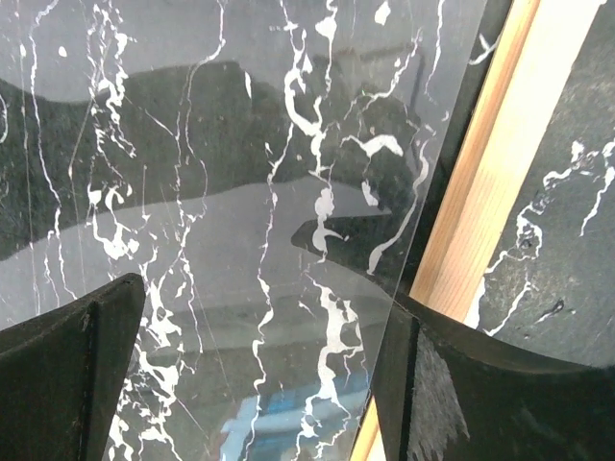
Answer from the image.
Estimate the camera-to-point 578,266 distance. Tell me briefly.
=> I'd estimate 16.3cm.
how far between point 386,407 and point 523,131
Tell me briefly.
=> About 9.7cm.
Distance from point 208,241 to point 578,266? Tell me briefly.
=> Around 15.6cm, point to point.
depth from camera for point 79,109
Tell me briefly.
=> Close to 20.3cm.
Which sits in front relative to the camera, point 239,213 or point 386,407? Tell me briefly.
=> Going with point 386,407.
